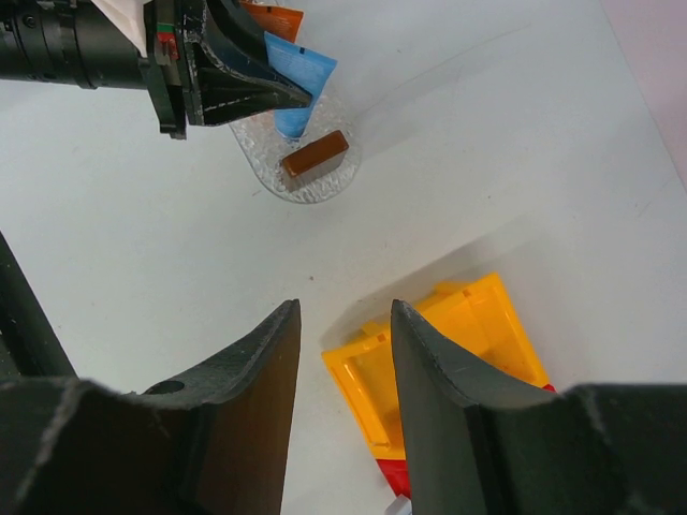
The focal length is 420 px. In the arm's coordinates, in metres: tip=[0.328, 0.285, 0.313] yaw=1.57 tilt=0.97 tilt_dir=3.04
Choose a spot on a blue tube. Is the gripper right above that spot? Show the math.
Blue tube: at (302, 64)
Spot straight below the gripper: (304, 296)
Offset right in the image ≈ -0.012 m
Offset up in the image ≈ 0.154 m
Image right, in the arm's axes = (cos(yaw), sin(yaw)) = (cos(1.57), sin(1.57)) = (0.001, 1.000)
Image up, in the arm's axes = (-sin(yaw), cos(yaw)) = (-1.000, 0.001)
Move = offset right × image right + offset up × image up = -0.012 × (0.001, 1.000) + 0.154 × (-1.000, 0.001) = (-0.154, -0.012) m
Goal = tip + move = (0.328, 0.285) + (-0.154, -0.012) = (0.174, 0.273) m
Distance to move = √((-0.154)² + (-0.012)²) = 0.154 m
Lined up (within 0.02 m)? 0.154 ≥ 0.02, so no
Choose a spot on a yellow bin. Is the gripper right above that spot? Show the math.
Yellow bin: at (476, 315)
Spot straight below the gripper: (304, 296)
Offset right in the image ≈ 0.183 m
Offset up in the image ≈ -0.021 m
Image right, in the arm's axes = (cos(yaw), sin(yaw)) = (cos(1.57), sin(1.57)) = (0.001, 1.000)
Image up, in the arm's axes = (-sin(yaw), cos(yaw)) = (-1.000, 0.001)
Move = offset right × image right + offset up × image up = 0.183 × (0.001, 1.000) + (-0.021) × (-1.000, 0.001) = (0.021, 0.183) m
Goal = tip + move = (0.328, 0.285) + (0.021, 0.183) = (0.349, 0.468) m
Distance to move = √(0.021² + 0.183²) = 0.184 m
Lined up (within 0.02 m)? 0.184 ≥ 0.02, so no
